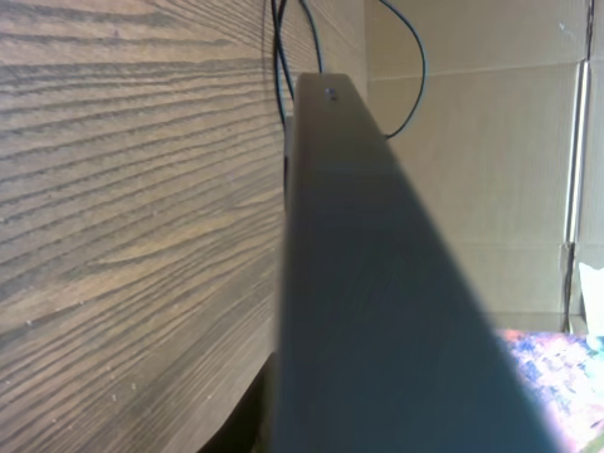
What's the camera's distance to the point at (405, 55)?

34.7 in

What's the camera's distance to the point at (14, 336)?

5.8 in

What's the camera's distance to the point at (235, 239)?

12.2 in

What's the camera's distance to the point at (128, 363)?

8.0 in

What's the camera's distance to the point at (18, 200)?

5.9 in

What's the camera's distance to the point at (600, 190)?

33.0 in

